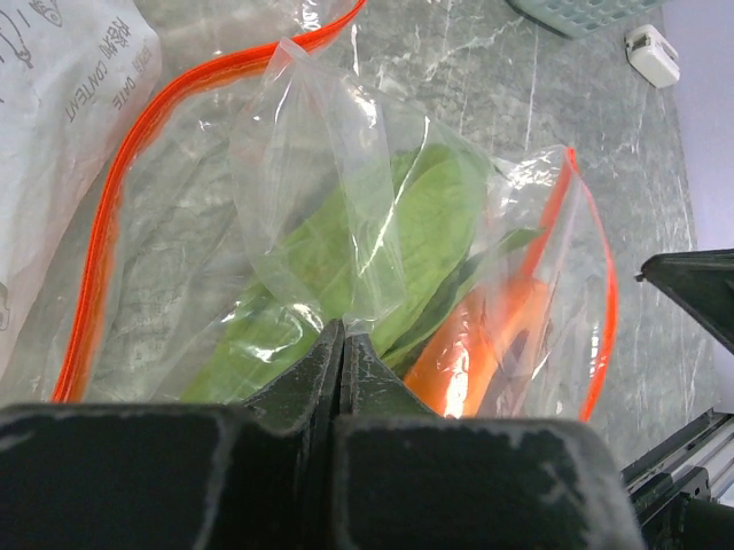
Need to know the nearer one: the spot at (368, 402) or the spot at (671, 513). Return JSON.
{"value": "spot at (368, 402)"}
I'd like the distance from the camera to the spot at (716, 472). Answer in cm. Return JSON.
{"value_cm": 55.1}
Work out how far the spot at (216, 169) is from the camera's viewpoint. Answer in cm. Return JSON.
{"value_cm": 18.9}
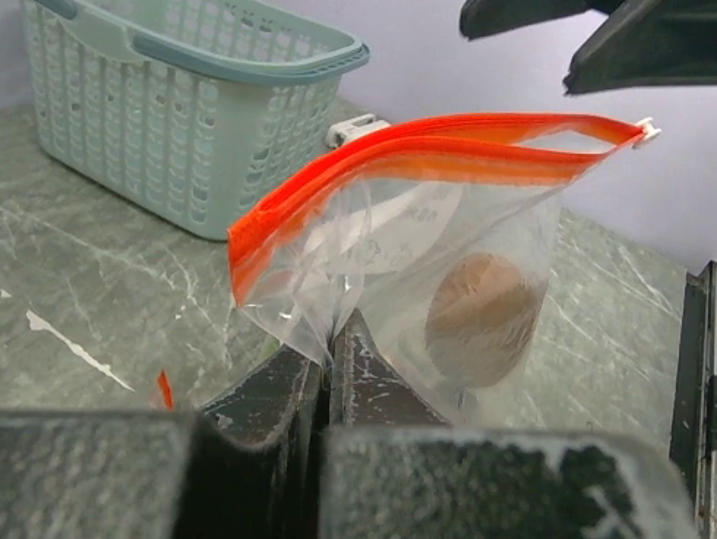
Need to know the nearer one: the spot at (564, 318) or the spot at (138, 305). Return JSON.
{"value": "spot at (138, 305)"}
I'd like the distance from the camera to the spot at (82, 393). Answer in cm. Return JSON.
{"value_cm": 35.2}
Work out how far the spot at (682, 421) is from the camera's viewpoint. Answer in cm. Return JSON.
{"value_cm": 49.1}
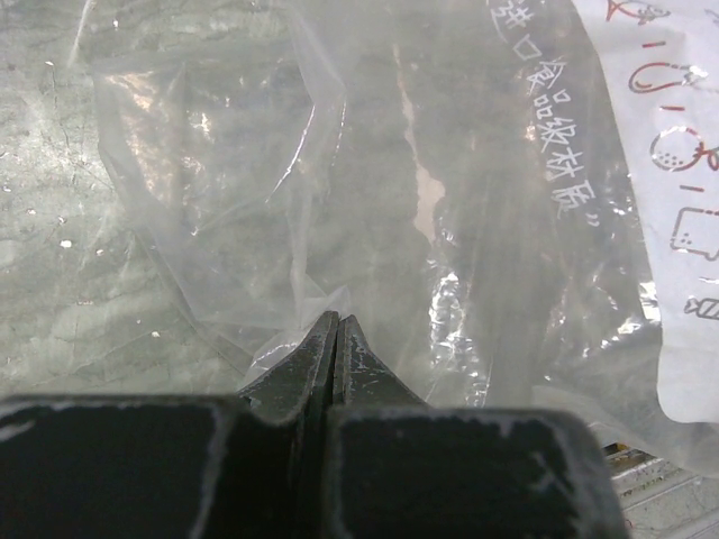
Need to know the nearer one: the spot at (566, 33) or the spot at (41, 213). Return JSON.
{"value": "spot at (41, 213)"}
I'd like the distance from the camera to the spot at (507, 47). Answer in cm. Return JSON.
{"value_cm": 24.7}
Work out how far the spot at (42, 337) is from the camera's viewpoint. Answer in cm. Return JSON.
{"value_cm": 14.9}
